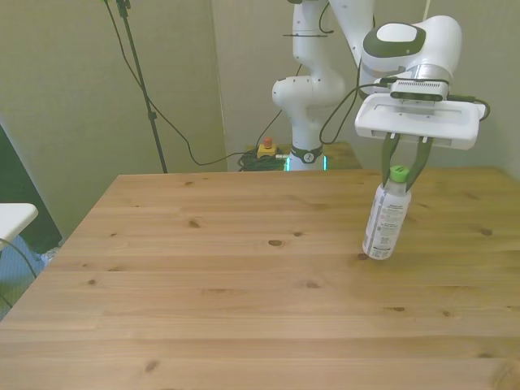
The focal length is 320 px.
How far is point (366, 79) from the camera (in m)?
0.660
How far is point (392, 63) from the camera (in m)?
0.597
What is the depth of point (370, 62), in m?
0.614
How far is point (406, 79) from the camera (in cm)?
56.9
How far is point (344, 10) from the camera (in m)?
0.723
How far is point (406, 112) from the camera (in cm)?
56.6
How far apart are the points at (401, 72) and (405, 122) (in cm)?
11.9
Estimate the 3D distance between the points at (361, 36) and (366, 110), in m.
0.260
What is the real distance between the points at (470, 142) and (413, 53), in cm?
19.1
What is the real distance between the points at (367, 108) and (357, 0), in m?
0.288
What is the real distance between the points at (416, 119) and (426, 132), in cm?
3.1
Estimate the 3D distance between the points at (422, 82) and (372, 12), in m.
0.293
